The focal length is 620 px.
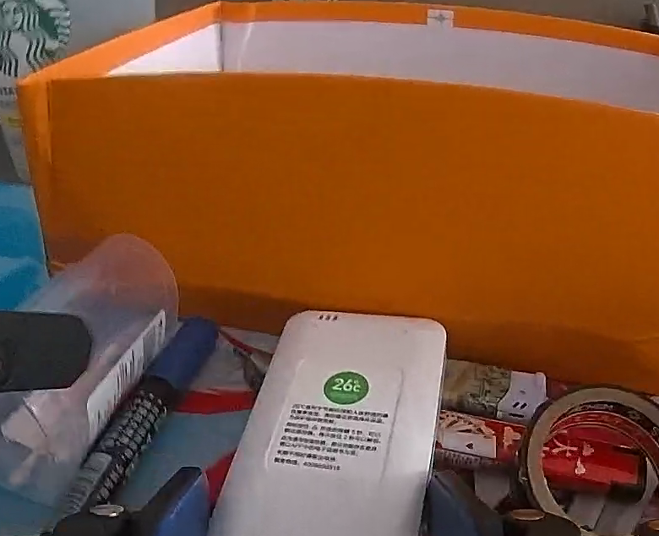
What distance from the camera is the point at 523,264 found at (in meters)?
0.198

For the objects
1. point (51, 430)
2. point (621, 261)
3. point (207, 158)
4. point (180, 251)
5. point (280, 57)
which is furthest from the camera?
point (280, 57)

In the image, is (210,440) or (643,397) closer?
(643,397)

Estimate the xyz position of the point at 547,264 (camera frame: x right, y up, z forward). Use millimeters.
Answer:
(70, 2, 195)

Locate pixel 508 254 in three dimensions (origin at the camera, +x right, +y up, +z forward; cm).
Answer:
(5.7, 0.5, 19.8)

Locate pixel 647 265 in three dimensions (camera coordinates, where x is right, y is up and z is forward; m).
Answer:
(0.102, 0.003, 0.186)

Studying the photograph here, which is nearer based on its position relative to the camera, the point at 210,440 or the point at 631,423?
the point at 631,423

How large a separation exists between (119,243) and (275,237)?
0.176 ft

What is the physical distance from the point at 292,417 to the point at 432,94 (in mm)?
100

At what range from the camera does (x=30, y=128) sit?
8.84 inches

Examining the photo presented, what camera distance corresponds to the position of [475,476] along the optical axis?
0.178m

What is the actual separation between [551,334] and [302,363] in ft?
0.306

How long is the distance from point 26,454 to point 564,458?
0.152m

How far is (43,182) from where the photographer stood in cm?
23.6

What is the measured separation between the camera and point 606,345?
20.3 centimetres

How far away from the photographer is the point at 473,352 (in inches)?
8.61

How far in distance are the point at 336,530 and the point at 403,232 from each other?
10.7 centimetres

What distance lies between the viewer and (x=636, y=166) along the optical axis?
172mm

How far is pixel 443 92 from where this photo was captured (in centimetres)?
17.8

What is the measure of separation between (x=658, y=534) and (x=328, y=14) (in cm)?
34.4

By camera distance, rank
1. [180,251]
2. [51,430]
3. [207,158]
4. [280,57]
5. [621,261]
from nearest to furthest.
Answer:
[51,430]
[621,261]
[207,158]
[180,251]
[280,57]

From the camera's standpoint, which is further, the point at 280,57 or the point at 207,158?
the point at 280,57

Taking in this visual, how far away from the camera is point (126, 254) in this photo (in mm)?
204
